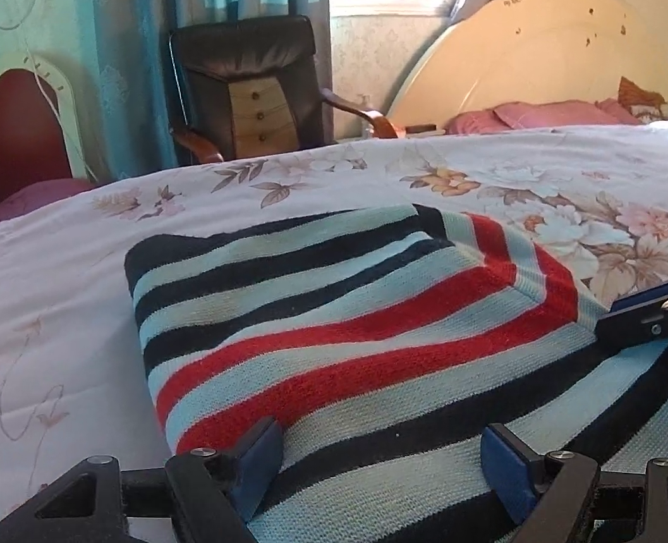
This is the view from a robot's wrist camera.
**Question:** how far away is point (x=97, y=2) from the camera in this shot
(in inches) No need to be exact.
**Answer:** 46 inches.

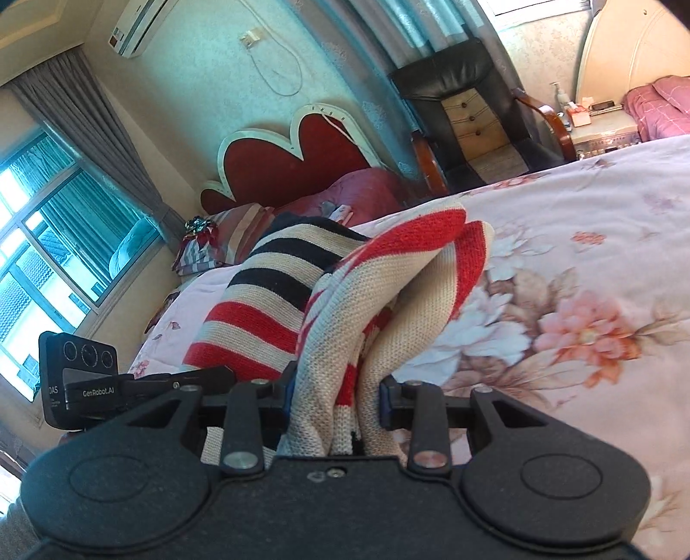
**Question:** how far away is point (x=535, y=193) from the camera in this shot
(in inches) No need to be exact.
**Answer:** 14 inches.

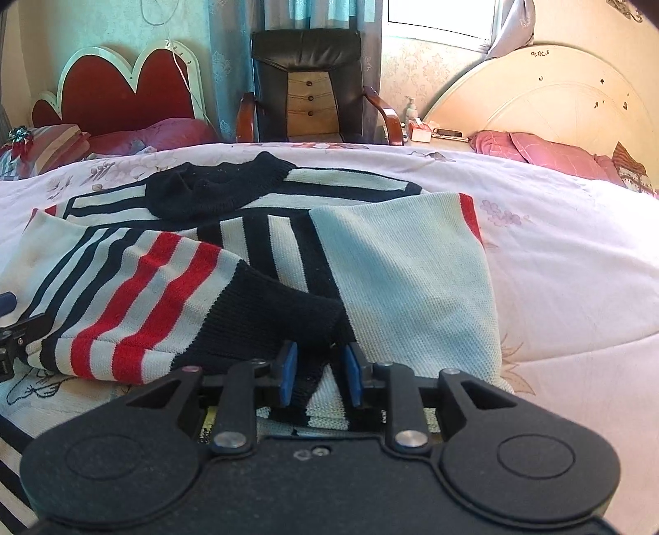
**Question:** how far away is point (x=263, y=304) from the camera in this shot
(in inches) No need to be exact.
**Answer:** 7 inches.

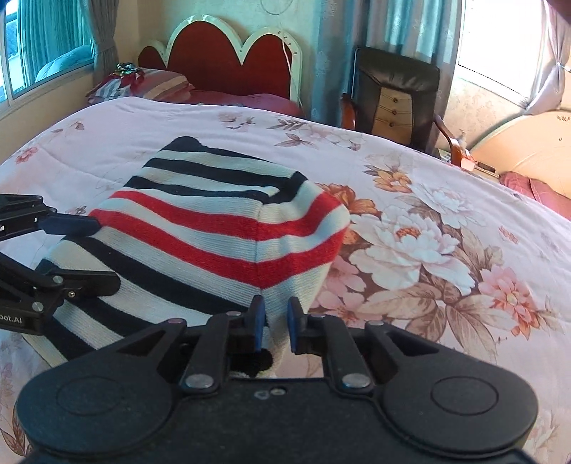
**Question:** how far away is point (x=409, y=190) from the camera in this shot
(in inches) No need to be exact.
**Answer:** 14 inches.

